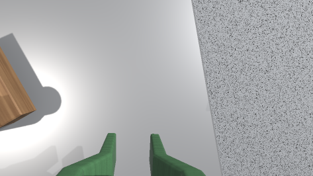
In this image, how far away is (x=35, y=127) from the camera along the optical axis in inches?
9.35

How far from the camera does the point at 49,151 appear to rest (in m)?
0.24

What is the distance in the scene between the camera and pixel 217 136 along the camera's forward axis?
0.96 metres

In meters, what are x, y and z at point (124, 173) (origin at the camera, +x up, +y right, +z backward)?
(-0.100, -0.038, -0.243)

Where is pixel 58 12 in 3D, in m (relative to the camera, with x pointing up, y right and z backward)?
(0.085, -0.110, -0.228)

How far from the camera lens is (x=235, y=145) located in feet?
3.17

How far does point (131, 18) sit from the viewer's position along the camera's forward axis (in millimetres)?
230

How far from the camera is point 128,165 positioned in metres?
0.24

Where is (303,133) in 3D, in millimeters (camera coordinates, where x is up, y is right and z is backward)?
(-196, 619, -967)

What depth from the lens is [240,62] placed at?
37.00 inches

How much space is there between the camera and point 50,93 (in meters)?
0.23

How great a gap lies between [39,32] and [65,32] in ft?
0.10

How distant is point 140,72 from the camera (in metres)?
0.23

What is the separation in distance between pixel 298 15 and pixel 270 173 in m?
0.68

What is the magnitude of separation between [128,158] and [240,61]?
2.690 ft

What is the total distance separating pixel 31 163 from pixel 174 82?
19.6 cm
